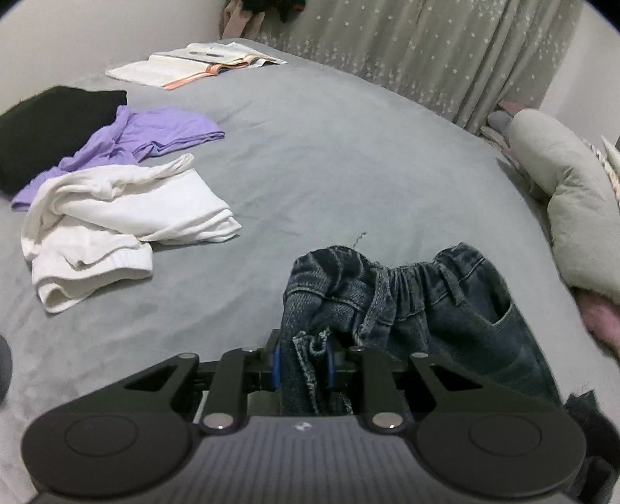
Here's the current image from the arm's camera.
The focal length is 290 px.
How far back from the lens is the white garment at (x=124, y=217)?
23.1 cm
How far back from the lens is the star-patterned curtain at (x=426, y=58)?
158.5 cm
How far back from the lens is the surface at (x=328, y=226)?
33.4 cm
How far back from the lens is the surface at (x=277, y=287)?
25.8 cm
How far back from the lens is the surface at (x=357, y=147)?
51.6 cm
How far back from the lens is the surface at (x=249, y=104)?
55.0 cm
